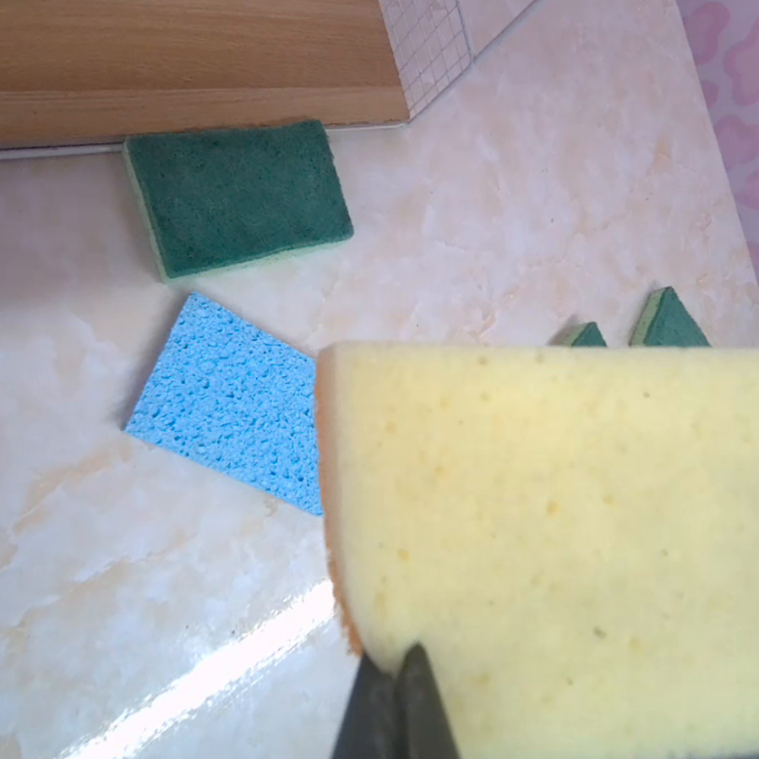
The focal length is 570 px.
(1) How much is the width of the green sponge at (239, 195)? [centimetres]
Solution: 6.9 centimetres.
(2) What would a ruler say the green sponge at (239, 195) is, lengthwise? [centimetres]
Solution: 11.3 centimetres.
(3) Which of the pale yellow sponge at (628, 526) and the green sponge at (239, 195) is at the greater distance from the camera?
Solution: The green sponge.
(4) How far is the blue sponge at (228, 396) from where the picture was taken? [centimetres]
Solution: 30.0 centimetres.
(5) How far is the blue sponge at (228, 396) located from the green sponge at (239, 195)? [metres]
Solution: 0.103 metres.
